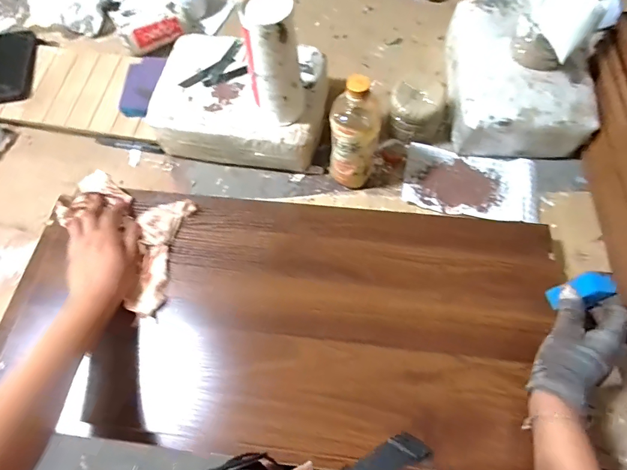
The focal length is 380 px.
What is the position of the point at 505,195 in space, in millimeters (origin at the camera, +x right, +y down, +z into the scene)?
(335, -69, 659)

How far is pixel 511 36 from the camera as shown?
0.658m

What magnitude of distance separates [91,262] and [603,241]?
77.9 centimetres

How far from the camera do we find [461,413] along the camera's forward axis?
45.4 cm

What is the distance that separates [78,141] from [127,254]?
334mm

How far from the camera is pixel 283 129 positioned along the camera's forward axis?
60.7 centimetres

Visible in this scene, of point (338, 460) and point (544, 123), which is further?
point (544, 123)

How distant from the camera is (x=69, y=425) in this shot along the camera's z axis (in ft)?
1.432

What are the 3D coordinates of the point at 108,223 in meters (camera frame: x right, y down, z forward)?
(-0.290, -0.016, 0.533)

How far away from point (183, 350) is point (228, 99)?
1.318 feet

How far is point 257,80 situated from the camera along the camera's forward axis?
53.3cm

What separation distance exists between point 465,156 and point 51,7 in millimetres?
961

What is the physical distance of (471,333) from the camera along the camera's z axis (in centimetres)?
48.9

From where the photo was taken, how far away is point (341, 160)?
598 millimetres

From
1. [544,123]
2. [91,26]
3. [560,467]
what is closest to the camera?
[560,467]

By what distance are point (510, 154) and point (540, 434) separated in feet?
1.579

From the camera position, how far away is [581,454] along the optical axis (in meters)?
0.357

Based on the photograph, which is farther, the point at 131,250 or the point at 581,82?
the point at 581,82

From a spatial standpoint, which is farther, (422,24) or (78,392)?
(422,24)

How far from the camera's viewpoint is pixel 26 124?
2.425 ft

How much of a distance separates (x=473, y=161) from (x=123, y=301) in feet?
2.073

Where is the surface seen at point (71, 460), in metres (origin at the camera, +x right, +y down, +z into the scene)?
(-0.811, 0.756, 1.263)

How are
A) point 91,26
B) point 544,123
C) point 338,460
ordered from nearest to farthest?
point 338,460
point 544,123
point 91,26
